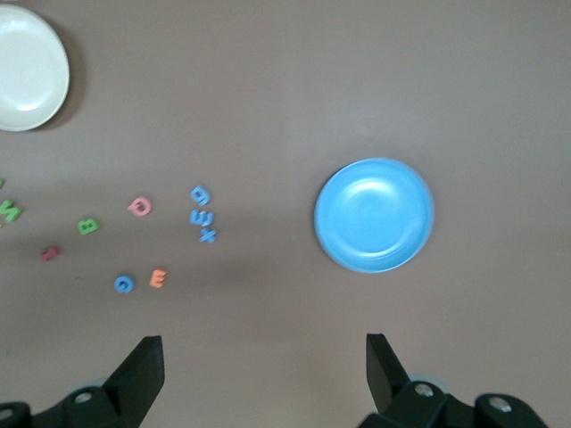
Operator: How far off is the spot at pixel (198, 168) from whoever took this picture? In mm, please.
Robot: 615 mm.
Operator: The spot at pixel (436, 331) closer than 400 mm to the lens?
Robot: No.
Operator: In this picture, how far from the camera is the spot at pixel (8, 274)? In mm, please.
Robot: 654 mm.
Operator: Can you tell how far the spot at pixel (532, 182) is from the camera? In mm, please.
Robot: 594 mm.
Operator: please estimate depth for the spot at pixel (408, 131)
In mm, please.
Robot: 592 mm.
Operator: Tell me how far into the scene the spot at pixel (338, 332) sits, measured from the camera. In mm, please.
Robot: 644 mm.
Operator: Find the distance between the spot at pixel (372, 406) and the camera. In mm, please.
Robot: 660 mm.
